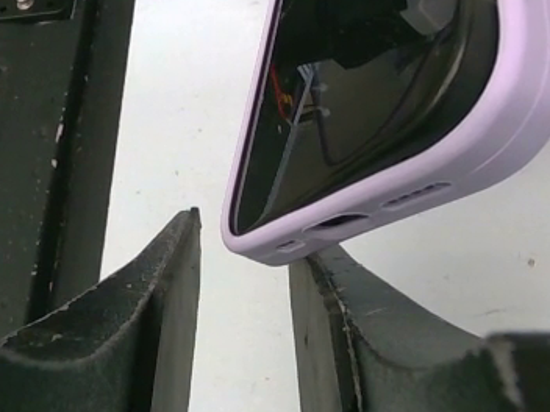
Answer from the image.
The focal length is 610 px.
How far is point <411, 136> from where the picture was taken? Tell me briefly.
Seen from the camera, point <411, 136> lies at a depth of 7.7 cm.

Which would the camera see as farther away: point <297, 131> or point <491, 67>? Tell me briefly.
Of point <297, 131> and point <491, 67>, the one farther from the camera is point <297, 131>.

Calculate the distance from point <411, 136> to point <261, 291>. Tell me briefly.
The estimated distance from point <261, 291> to point <411, 136> is 27.9 cm.

